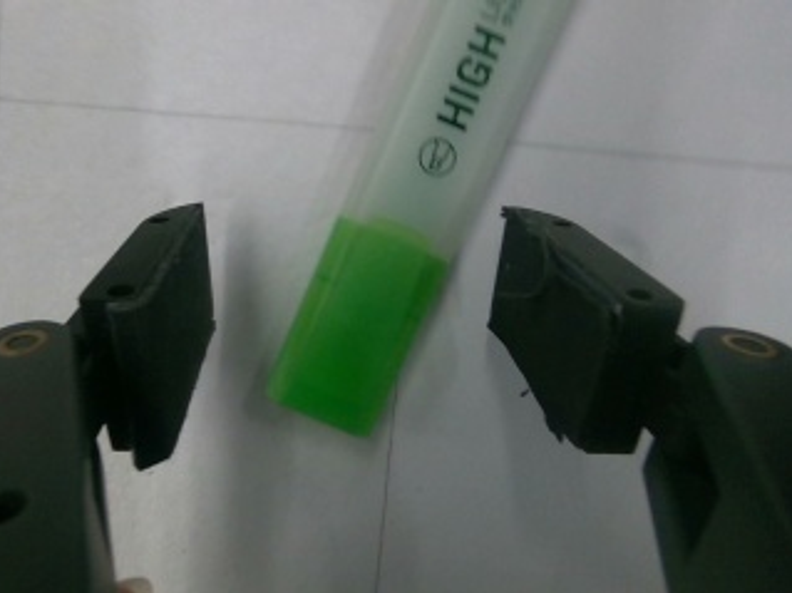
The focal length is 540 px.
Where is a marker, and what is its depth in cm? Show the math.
Location: (443, 132)
Opposite edges: (361, 173), (467, 221)
Span in the image = √((467 − 361)² + (221 − 173)²) = 116 px
True span ≈ 2.4 cm
Distance = focal length × true span / span in the image = 540 × 2.4 / 116 = 11.2 cm
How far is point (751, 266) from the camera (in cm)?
11.5
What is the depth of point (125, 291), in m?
0.077
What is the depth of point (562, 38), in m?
0.111
